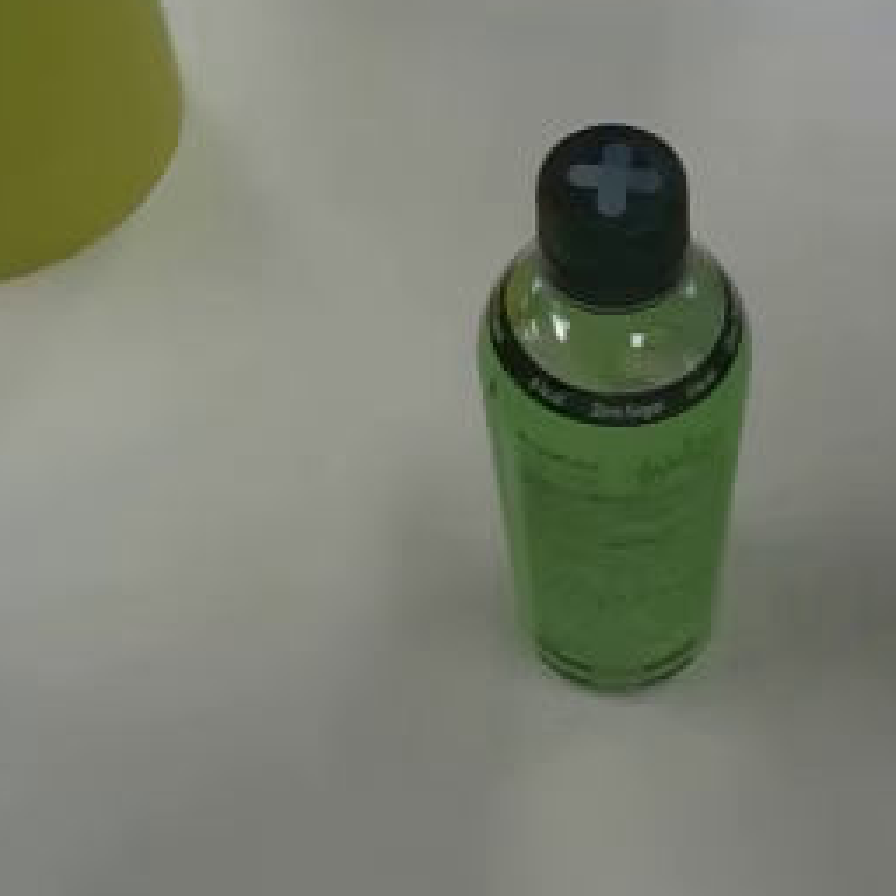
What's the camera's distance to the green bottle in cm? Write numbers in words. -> Twenty-nine centimetres
